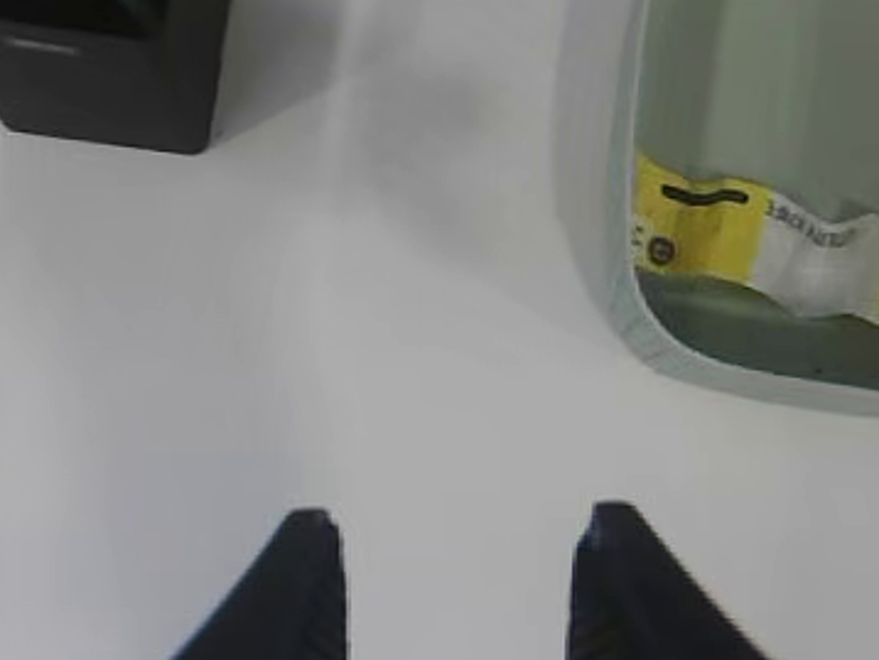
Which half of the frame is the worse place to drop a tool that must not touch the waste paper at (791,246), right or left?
Right
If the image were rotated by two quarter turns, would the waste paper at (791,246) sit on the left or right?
Left
